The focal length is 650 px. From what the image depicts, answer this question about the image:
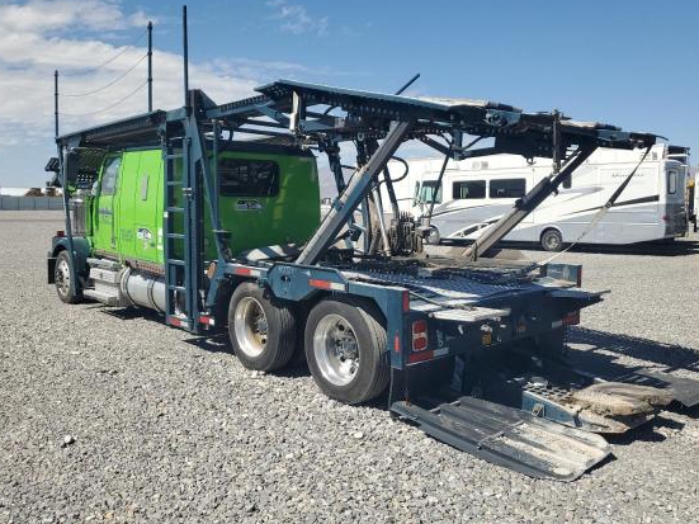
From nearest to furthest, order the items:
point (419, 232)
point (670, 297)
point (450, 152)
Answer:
point (450, 152) < point (419, 232) < point (670, 297)

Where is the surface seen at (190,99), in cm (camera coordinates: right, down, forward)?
(-178, -183, 727)

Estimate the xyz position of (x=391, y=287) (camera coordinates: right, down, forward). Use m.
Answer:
(0.35, 0.21, 5.40)

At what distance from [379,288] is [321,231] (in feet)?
4.13

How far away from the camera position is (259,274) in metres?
6.49

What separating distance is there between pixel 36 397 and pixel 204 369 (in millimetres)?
1616

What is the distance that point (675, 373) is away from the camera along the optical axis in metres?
6.80

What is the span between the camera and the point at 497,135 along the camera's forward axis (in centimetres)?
635

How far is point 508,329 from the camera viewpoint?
576cm

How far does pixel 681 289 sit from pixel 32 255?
683 inches

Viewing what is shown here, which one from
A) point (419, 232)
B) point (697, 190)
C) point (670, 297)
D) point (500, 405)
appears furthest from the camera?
point (697, 190)

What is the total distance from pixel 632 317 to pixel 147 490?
798 centimetres

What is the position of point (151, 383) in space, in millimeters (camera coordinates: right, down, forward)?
(-1910, 1175, 6301)

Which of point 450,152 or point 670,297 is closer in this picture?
point 450,152

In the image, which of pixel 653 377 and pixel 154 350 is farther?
pixel 154 350

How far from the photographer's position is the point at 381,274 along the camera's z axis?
692 centimetres

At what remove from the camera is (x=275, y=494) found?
4.04 metres

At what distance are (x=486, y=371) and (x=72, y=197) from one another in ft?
25.3

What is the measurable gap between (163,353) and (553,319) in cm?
431

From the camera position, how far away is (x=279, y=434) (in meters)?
5.01

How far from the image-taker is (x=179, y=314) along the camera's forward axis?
787 cm

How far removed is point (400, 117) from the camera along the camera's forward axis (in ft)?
18.3

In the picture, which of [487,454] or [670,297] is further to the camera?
[670,297]
